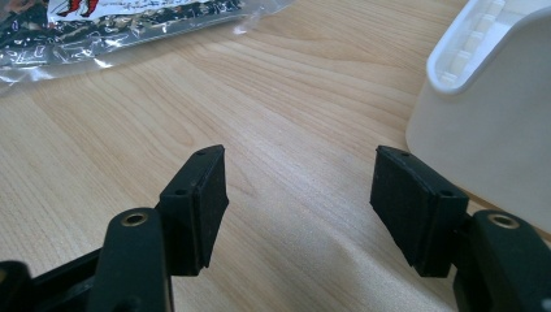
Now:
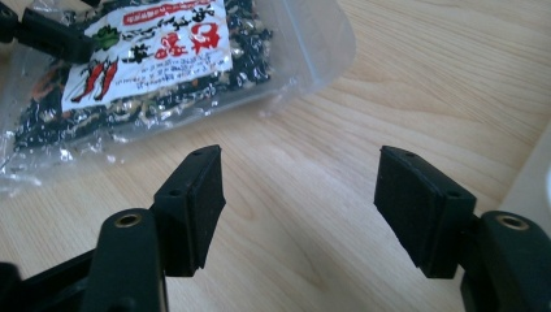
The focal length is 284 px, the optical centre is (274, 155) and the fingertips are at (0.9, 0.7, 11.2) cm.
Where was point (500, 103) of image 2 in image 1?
[417, 54]
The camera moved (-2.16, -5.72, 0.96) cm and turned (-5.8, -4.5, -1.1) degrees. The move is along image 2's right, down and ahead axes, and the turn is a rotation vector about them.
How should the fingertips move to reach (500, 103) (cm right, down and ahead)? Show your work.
In image 1: (417, 54)
Lens distortion: small
Corrected for the turn = (417, 54) rotated by (5.8, 4.5, 1.1) degrees = (456, 18)
Disparity in y = 18 - 103 = -85 px
Pixels from centre = 18 - 155 = -137 px
Depth = (focal length × move down - pixels from centre × move ahead) / disparity = (284 × (-5.72) - (-137) × 0.96) / (-85) = (-1624.48 - (-131.52)) / (-85) = -1492.96 / (-85) = 17.6 cm
Right of the camera ≈ 14.2 cm
Down from the camera ≈ -3.3 cm
From the fingertips = (right, down, depth) - fingertips = (14.2, -3.3, 17.6) - (0.9, 0.7, 11.2) = (13.3, -4.0, 6.4) cm
Between the fingers? no
